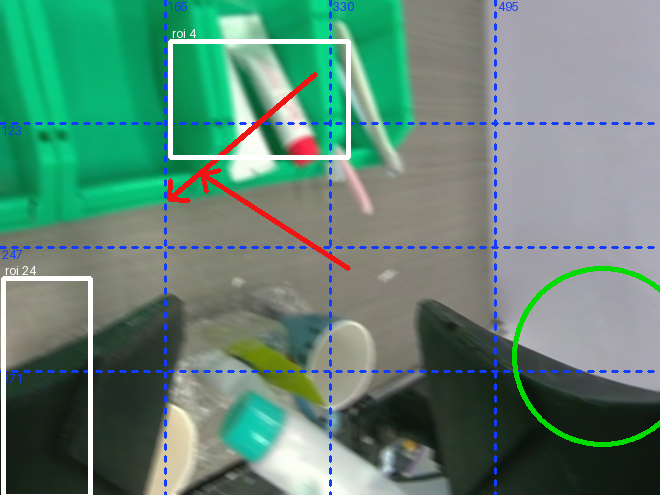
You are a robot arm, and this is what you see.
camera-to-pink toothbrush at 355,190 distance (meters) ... 0.458
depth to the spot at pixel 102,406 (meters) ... 0.086
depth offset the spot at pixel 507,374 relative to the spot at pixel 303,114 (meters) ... -0.340
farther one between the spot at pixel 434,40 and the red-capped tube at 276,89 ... spot at pixel 434,40
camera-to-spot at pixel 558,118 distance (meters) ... 0.708
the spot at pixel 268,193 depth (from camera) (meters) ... 0.472
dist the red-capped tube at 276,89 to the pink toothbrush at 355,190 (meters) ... 0.125
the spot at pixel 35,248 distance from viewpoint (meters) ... 0.328
